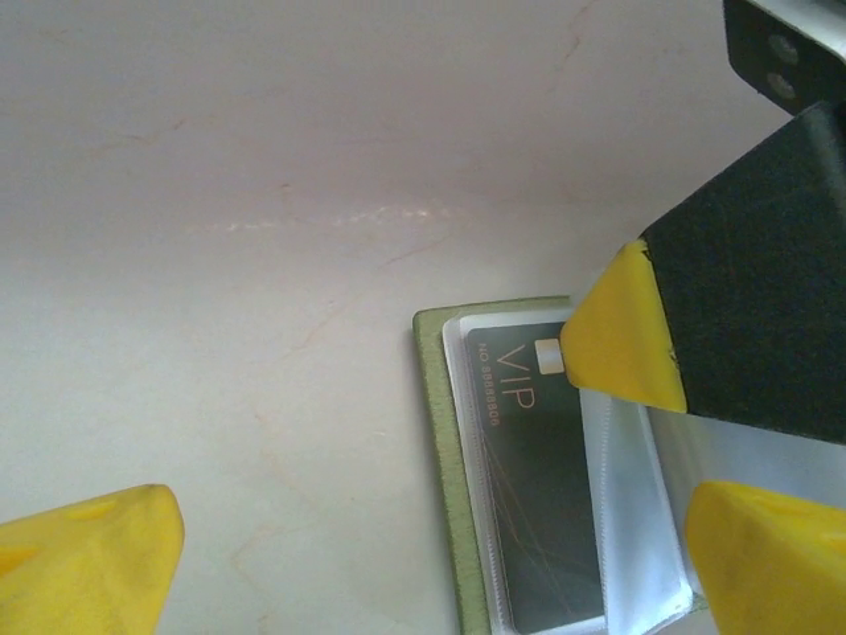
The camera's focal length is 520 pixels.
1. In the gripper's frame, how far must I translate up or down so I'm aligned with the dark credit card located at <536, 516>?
down by 4.8 centimeters
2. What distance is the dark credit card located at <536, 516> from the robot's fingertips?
7.3 centimeters
